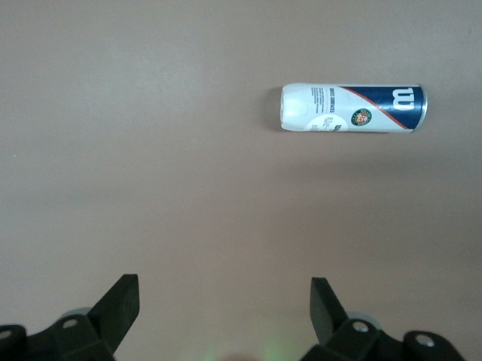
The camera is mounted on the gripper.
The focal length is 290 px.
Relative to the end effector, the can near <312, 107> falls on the right.
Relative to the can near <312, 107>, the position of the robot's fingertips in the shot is lower.
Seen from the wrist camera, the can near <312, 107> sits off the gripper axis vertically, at 15.3 centimeters up.
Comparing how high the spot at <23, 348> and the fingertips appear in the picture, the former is lower.
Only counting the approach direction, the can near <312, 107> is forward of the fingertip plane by 28.9 centimeters.
